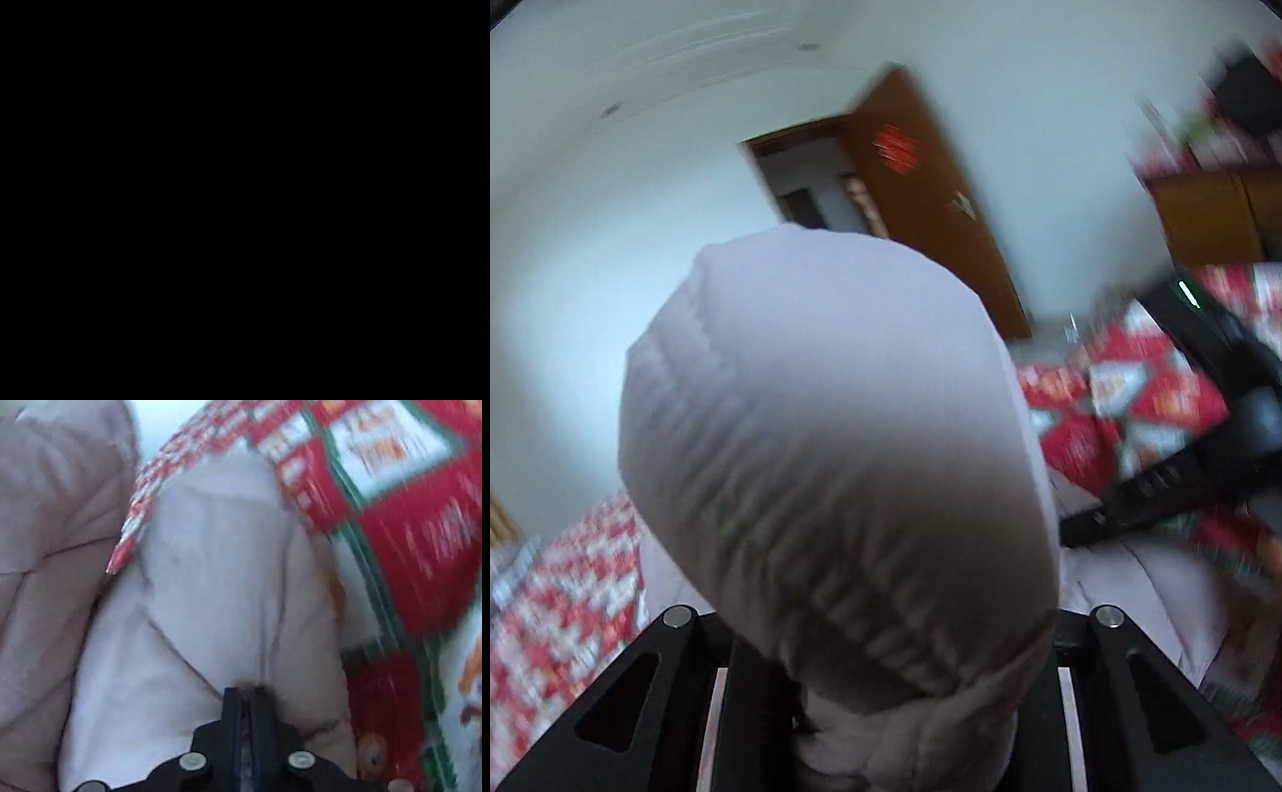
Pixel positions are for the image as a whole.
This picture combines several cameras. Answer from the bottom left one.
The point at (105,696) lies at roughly 12 centimetres from the camera.
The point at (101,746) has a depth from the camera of 11 centimetres.
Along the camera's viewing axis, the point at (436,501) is 15 centimetres out.
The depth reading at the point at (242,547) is 14 centimetres.
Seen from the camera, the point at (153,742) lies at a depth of 10 centimetres.
